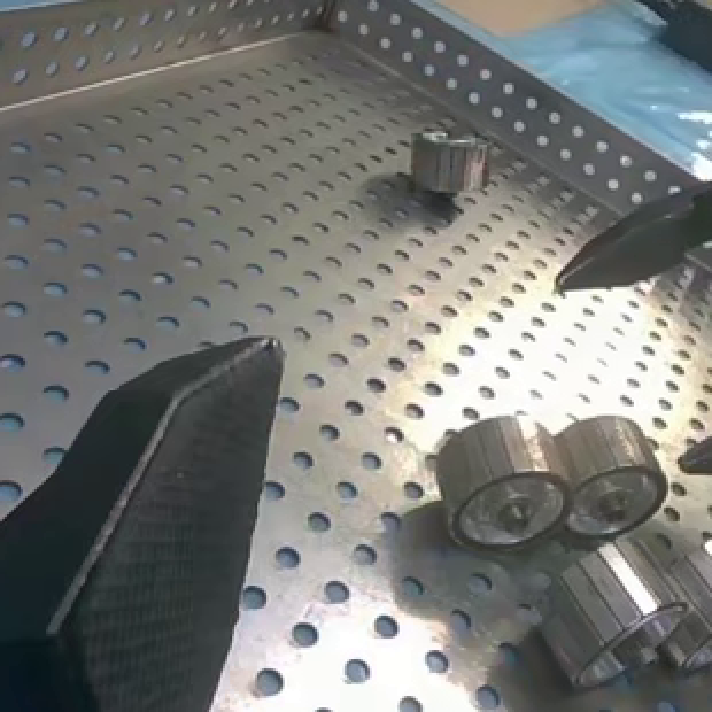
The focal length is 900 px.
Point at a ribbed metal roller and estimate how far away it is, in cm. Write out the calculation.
Location: (612, 607)
Opposite edges: (554, 653), (662, 576)
Size in pixels = √((662 - 554)² + (653 - 576)²) = 133 px
Physical size ≈ 3.3 cm
Depth = focal length · physical size / size in pixels = 900 · 3.3 / 133 = 22.3 cm
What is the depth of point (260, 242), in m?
0.313
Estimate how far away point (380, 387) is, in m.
0.284
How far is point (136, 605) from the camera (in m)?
0.067
